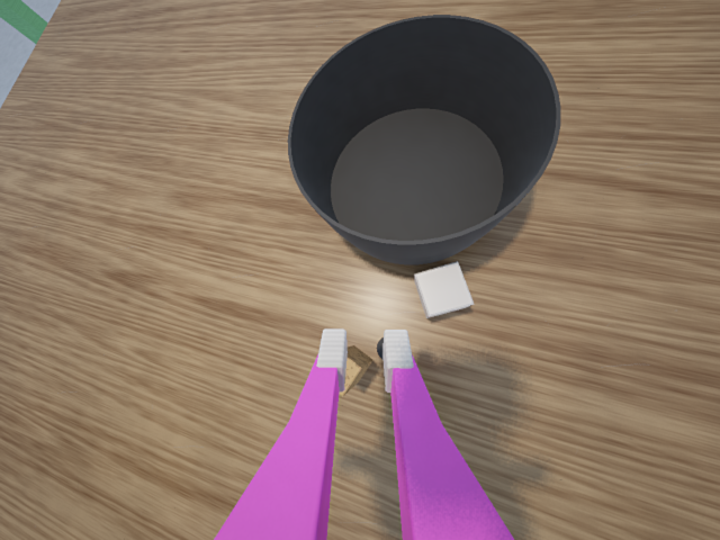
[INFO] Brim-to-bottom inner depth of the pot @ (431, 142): 7 centimeters
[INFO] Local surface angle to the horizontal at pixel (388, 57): 87°
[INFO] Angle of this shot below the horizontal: 73°
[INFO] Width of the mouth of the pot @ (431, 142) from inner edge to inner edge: 16 centimeters
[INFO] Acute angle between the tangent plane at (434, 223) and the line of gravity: 90°
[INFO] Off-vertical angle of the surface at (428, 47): 3°
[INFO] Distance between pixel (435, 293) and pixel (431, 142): 14 centimeters
